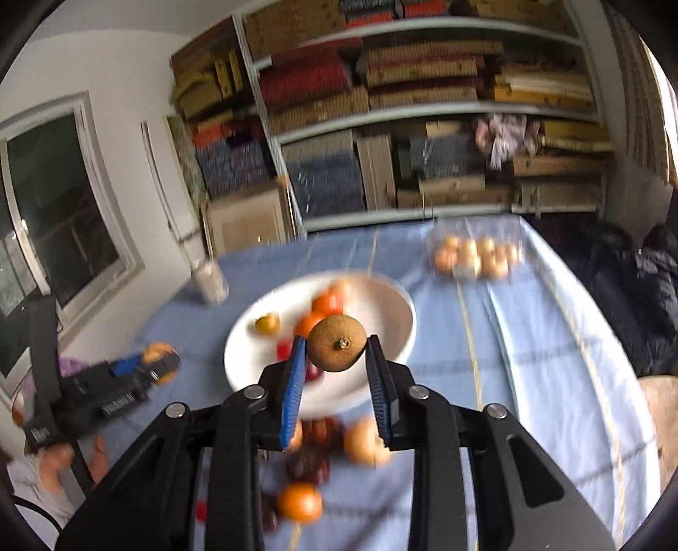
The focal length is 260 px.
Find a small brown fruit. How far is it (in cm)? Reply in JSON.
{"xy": [335, 343], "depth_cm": 11.5}
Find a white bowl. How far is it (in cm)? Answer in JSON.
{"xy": [384, 308], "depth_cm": 36.0}
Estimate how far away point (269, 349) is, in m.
0.357
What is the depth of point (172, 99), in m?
1.189
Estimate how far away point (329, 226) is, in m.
1.466
